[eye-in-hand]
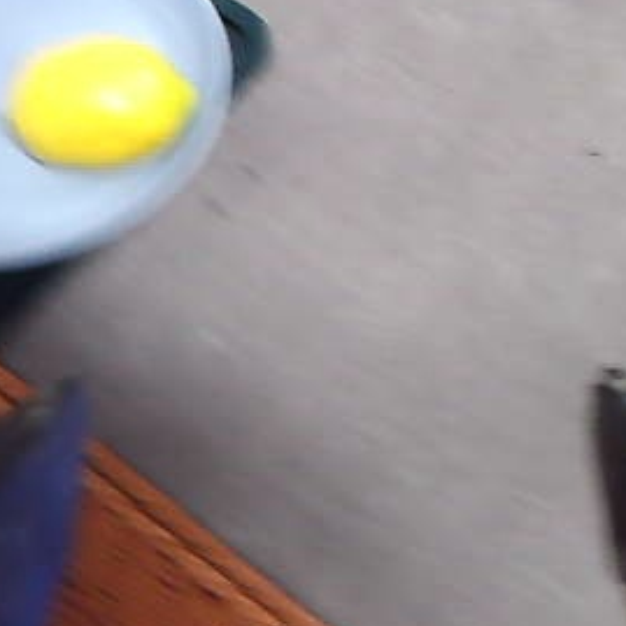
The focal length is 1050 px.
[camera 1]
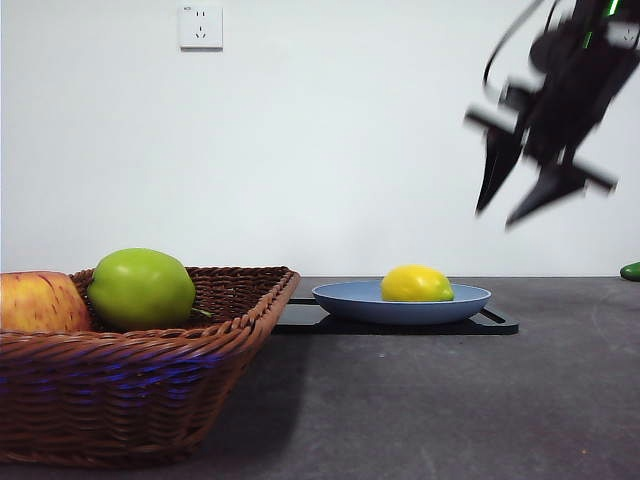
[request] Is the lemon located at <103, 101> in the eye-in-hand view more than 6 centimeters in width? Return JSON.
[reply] {"answer": true}
